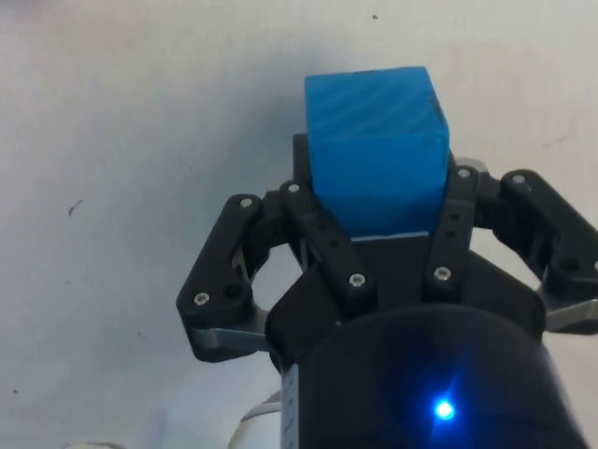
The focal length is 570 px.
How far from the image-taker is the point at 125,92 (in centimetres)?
30.9

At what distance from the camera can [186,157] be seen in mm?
338

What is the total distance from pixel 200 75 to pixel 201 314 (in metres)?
0.192

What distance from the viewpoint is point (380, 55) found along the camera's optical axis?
304 mm

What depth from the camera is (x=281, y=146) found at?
0.336 meters

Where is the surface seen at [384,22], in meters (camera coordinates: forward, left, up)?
(0.293, -0.043, 0.108)

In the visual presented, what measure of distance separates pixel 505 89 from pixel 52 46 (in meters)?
0.243

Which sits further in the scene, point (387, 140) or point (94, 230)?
point (94, 230)

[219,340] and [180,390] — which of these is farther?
[180,390]

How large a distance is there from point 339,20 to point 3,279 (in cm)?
28.4

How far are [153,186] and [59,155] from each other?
5.5 centimetres

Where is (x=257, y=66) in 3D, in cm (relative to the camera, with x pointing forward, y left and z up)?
(30.4, 2.3, 8.9)

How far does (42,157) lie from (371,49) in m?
0.197

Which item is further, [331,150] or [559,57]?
[559,57]

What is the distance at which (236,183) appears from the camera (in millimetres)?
353

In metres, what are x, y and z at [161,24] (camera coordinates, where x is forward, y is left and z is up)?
(0.287, 0.070, 0.105)

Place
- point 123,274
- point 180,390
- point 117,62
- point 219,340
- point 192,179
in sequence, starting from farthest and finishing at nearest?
point 180,390
point 123,274
point 192,179
point 117,62
point 219,340

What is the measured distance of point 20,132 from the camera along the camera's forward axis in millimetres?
322

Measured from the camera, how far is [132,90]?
309 millimetres

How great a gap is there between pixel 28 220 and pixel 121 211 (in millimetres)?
58

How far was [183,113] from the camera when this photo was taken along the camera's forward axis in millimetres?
320

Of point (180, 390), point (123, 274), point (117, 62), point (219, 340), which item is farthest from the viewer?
point (180, 390)

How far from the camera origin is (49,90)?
12.06 inches
